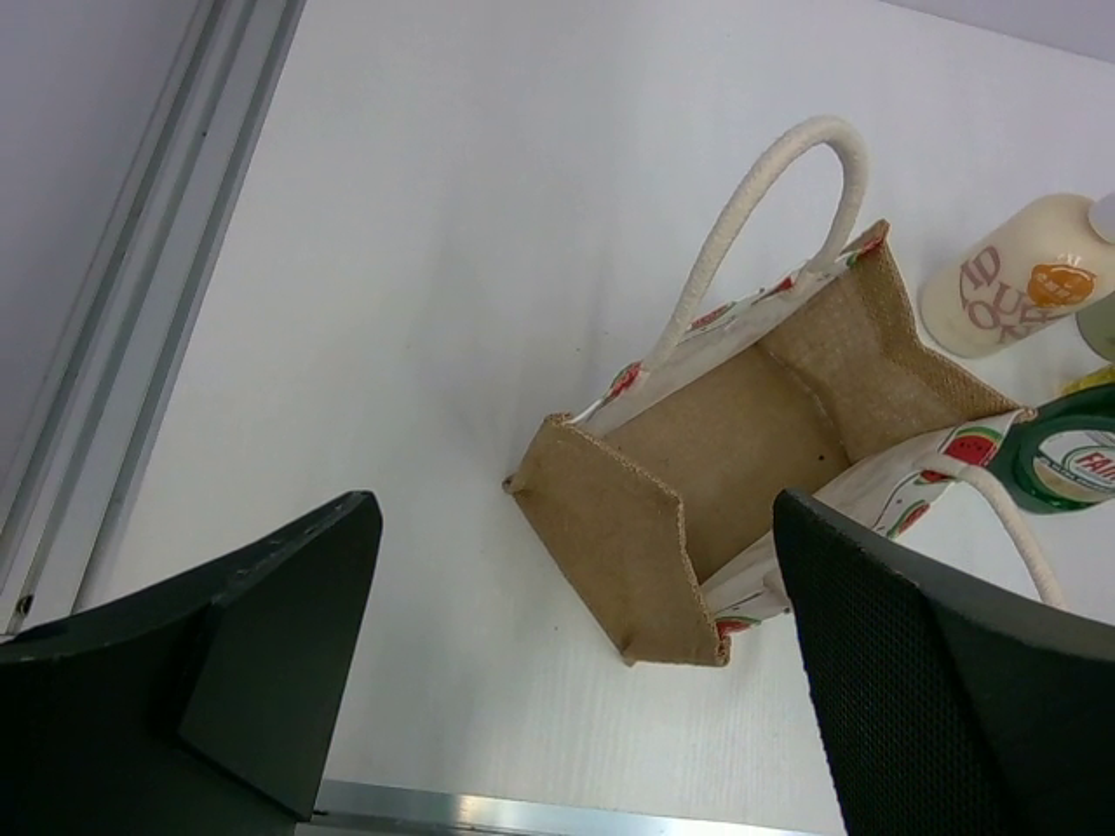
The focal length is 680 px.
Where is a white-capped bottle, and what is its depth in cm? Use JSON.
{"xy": [1042, 265], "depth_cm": 43.0}
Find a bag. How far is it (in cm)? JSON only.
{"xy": [756, 399], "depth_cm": 48.5}
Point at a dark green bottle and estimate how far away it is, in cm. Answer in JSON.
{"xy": [1054, 460], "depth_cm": 43.6}
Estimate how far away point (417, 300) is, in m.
0.467
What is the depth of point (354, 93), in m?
0.509
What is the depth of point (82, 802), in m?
0.069
